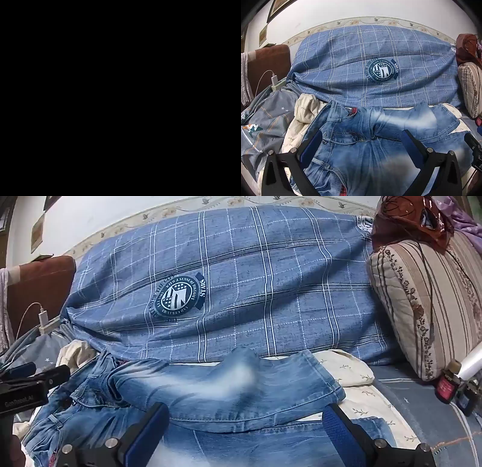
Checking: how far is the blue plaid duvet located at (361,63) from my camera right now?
about 40.7 cm
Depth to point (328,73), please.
about 41.8 cm
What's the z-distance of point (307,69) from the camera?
about 42.7 cm
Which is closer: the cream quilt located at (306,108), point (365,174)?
point (365,174)
